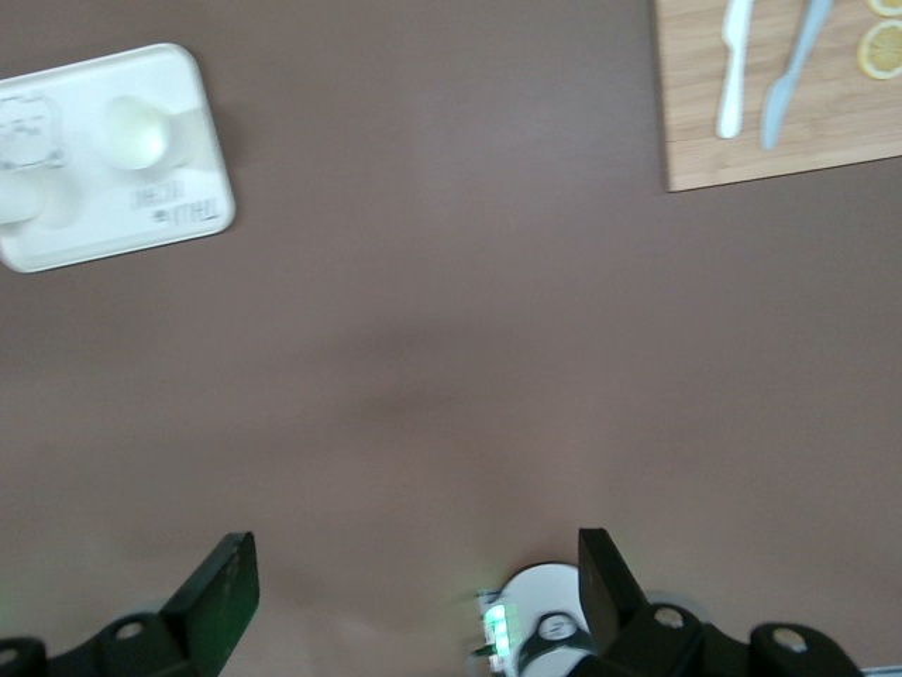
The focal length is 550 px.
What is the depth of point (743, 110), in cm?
61.3
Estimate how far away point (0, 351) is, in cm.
73.3
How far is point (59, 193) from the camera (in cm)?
67.6
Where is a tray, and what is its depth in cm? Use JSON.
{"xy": [83, 233], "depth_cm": 68.7}
